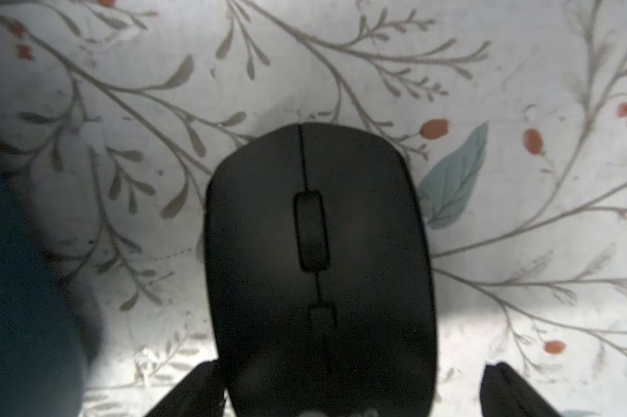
Depth of the black mouse at (318,289) from the viewer? Judging by eye, the black mouse at (318,289) is 7.9cm from the camera.
Before grasping the black mouse at (318,289), what lateral and vertical alignment move is needed? Getting the TCP in line with the black mouse at (318,289) takes 1.0cm left and 3.2cm up.
